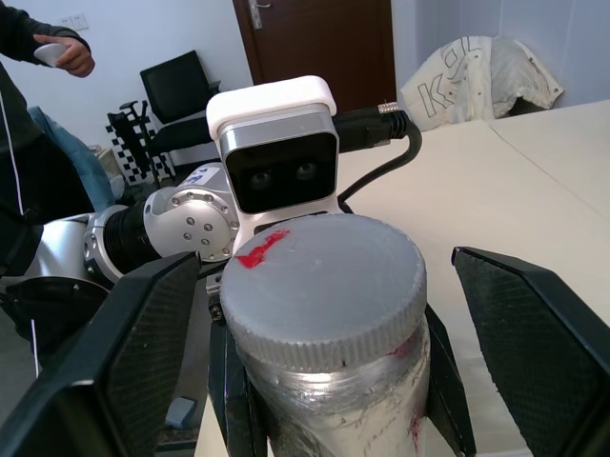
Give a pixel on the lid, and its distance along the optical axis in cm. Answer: (323, 291), 7.3 cm
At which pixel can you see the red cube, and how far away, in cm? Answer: no red cube in this image
